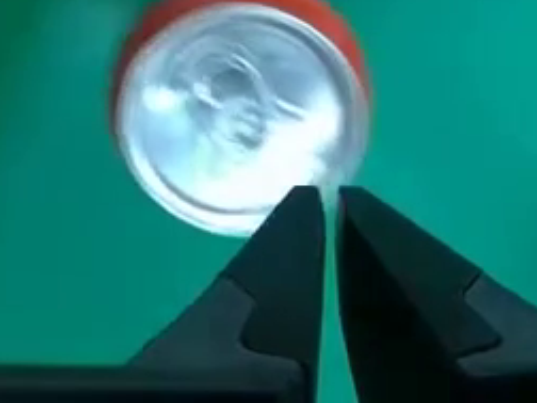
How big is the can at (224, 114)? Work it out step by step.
Real size ≈ 6.1 cm
Edge pixels: (144, 186), (338, 13)
Size in the image = √((338 - 144)² + (186 - 13)²) = 260 px
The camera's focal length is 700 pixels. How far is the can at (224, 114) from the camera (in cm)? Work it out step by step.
Distance = focal length × real size / size in the image = 700 × 6.1 / 260 = 16.4 cm
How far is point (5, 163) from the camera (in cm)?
28.7
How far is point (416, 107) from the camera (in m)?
0.29
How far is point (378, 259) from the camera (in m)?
0.08
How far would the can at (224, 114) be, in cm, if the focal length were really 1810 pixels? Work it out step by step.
Distance = focal length × real size / size in the image = 1810 × 6.1 / 260 = 42.5 cm
